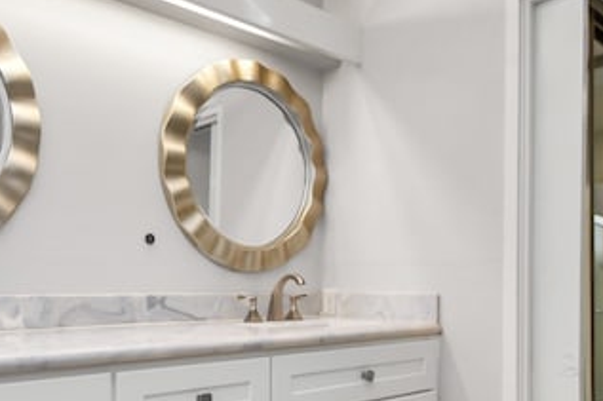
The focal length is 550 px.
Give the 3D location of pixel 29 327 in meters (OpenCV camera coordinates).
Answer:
(-0.81, 0.38, 1.50)

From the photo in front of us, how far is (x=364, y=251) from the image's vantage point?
7.50 feet

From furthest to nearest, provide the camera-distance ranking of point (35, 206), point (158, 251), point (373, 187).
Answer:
point (373, 187) > point (158, 251) > point (35, 206)

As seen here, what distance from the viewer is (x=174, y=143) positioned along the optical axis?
6.49 ft

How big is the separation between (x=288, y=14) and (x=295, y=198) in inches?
28.2

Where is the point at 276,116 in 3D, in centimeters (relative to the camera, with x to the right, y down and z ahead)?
(-12, -34, 238)

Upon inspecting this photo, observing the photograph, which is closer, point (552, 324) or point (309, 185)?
point (552, 324)

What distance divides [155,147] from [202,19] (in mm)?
504

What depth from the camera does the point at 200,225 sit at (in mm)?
2006

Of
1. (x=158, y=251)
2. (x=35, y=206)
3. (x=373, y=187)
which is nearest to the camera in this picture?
(x=35, y=206)

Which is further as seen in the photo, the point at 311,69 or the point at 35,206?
the point at 311,69

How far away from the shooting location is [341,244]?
93.3 inches

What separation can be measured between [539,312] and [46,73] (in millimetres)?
1728

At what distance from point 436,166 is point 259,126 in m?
0.71

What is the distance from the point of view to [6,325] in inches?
57.1

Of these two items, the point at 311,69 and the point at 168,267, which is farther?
the point at 311,69

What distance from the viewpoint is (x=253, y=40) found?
2268 mm

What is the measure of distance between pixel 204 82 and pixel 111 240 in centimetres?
72

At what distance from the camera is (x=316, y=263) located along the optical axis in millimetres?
2417

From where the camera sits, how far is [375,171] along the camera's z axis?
2.30 m

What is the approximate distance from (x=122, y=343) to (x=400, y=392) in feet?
3.30

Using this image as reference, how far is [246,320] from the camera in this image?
2.01 m

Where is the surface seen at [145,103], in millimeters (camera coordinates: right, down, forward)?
(-557, -337, 1926)
